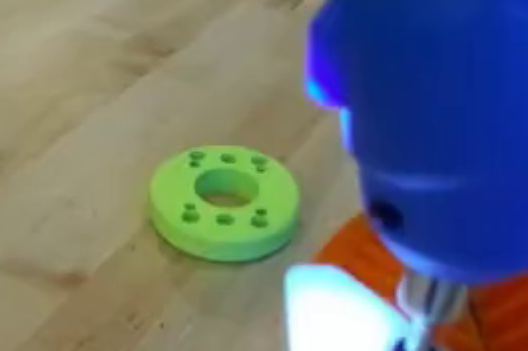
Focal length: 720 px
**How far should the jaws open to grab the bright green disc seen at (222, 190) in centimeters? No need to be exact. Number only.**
8

